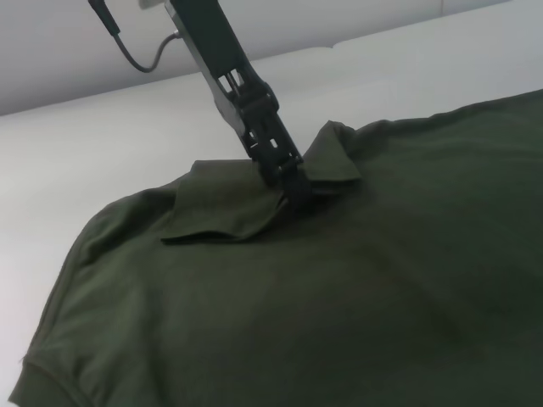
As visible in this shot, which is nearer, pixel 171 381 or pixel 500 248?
pixel 171 381

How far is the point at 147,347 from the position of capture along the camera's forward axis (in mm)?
294

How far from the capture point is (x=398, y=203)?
1.310ft

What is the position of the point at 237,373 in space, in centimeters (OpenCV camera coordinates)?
(-2.0, 9.0, 27.6)

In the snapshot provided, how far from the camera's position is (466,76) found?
0.615 meters

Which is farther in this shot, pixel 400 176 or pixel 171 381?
pixel 400 176

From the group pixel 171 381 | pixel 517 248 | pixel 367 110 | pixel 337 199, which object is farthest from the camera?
pixel 367 110

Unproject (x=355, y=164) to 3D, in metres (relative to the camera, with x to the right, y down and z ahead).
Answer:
(0.070, -0.036, 0.452)

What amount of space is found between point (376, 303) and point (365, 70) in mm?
434

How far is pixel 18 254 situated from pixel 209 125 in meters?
0.248

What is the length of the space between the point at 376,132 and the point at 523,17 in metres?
0.473

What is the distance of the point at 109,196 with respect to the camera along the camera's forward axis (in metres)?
0.461

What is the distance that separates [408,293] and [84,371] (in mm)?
191

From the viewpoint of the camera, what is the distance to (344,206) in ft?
1.314

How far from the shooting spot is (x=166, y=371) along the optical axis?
28.0 cm

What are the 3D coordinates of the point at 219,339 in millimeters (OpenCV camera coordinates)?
(-33, 77, 297)

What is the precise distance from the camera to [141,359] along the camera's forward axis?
0.287 m

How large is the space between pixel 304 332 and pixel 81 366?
12.5 cm

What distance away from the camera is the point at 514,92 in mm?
560

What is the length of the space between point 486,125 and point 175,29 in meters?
0.438

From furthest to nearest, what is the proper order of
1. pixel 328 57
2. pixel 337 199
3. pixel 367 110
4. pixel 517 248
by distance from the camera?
pixel 328 57 > pixel 367 110 > pixel 337 199 > pixel 517 248

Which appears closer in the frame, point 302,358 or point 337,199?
point 302,358

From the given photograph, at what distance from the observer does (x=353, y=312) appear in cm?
30.5
